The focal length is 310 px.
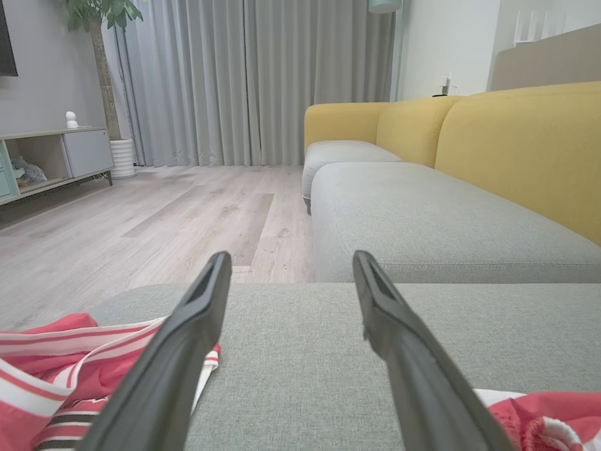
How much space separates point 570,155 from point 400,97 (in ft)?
8.478

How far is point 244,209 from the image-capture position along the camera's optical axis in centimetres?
200.9

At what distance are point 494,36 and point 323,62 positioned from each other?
2.087m

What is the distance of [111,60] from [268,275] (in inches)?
134.81

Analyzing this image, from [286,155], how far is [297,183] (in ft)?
3.490

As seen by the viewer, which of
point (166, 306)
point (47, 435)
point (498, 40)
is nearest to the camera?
point (47, 435)

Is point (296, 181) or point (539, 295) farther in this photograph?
point (296, 181)

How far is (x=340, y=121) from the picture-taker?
110.87 inches

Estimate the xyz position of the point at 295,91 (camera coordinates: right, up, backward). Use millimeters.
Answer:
(-62, 1489, -3460)

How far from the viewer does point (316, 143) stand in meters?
2.711

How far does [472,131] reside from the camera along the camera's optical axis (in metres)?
1.253

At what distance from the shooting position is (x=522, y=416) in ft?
0.557

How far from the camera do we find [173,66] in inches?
131.56

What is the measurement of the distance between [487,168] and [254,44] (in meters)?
3.008

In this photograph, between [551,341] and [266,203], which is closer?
[551,341]

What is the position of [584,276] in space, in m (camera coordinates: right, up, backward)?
(0.535, -0.096, -0.567)

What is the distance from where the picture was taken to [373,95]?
3.486m

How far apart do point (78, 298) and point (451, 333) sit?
1193 millimetres

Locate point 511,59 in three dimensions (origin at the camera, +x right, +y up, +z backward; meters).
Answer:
(1.005, 0.790, -1.472)

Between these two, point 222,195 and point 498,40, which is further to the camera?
point 222,195

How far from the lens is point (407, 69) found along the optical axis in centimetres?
290.3

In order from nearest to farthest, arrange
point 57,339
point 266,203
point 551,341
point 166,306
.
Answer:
1. point 57,339
2. point 551,341
3. point 166,306
4. point 266,203

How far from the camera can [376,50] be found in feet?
10.961
